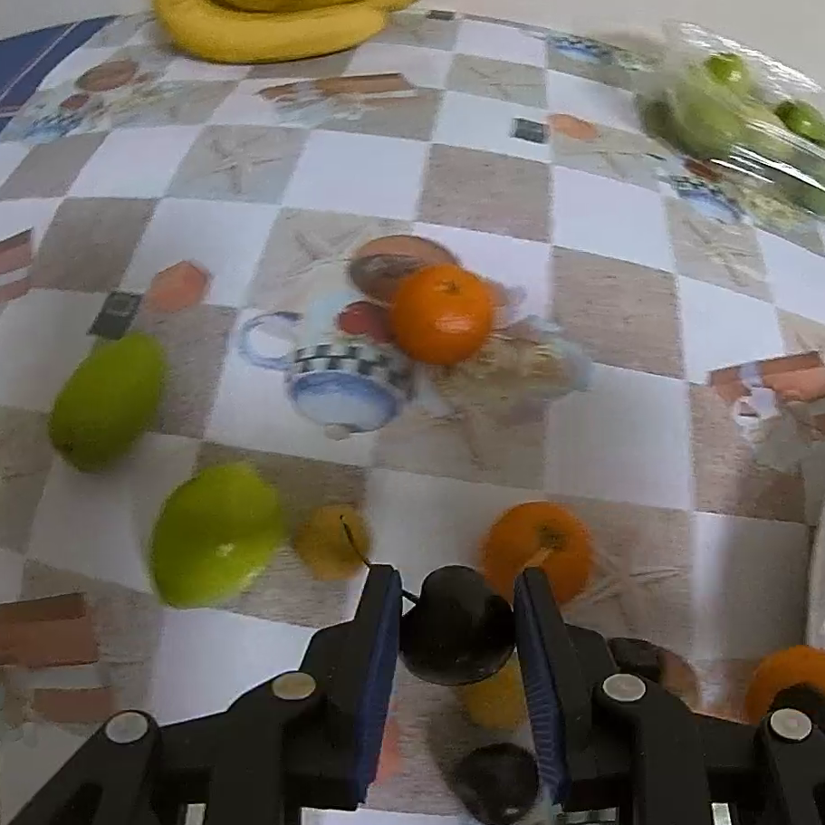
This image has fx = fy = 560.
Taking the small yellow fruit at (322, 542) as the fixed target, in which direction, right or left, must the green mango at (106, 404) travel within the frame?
Right.
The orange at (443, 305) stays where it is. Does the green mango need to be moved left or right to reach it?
Right.
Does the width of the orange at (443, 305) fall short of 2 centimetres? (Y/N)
N.
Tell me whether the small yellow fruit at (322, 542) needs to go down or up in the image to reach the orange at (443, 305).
Up.
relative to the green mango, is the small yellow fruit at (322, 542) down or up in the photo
Down.
